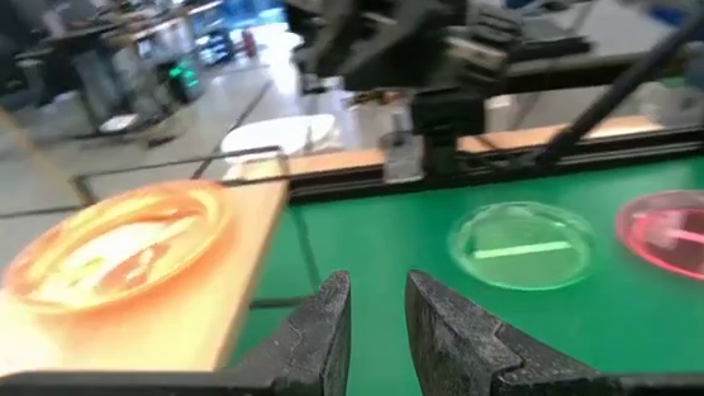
Laterally, the translucent orange plate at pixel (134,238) lies away from the gripper tips by 16.6 cm left.
Looking down the gripper's axis, the fingertips are behind the translucent orange plate by 18.6 cm.
